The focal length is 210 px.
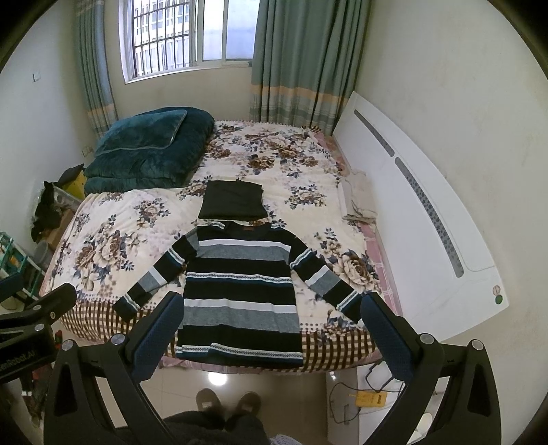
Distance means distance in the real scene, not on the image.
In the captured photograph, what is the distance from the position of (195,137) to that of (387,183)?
1.191 meters

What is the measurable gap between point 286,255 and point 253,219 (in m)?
0.245

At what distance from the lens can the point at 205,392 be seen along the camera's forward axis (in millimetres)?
843

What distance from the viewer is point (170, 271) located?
782 millimetres

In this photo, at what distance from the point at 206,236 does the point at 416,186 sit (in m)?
0.999

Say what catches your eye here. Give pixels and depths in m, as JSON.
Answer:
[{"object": "folded black garment", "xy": [234, 203], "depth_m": 1.021}, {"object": "floral bed", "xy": [102, 240], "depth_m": 0.826}, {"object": "striped long-sleeved sweater", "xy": [239, 287], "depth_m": 0.783}, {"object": "folded teal quilt", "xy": [147, 150], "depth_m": 1.056}, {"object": "white headboard", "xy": [418, 219], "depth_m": 0.779}]

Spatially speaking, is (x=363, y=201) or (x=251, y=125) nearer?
(x=363, y=201)

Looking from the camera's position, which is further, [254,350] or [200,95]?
[200,95]

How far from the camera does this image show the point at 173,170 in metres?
1.025

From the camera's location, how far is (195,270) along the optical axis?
805mm

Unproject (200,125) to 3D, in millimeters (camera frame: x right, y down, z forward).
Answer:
(-501, -741, 1271)

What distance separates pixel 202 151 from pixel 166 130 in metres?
0.286

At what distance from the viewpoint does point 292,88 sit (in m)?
1.504

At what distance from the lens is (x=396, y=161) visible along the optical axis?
37.45 inches

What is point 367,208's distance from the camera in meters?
0.993

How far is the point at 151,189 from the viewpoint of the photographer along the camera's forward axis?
3.510 feet

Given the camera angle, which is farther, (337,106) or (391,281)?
(337,106)

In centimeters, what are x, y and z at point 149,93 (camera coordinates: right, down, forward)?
(-121.7, -137.3, 148.4)
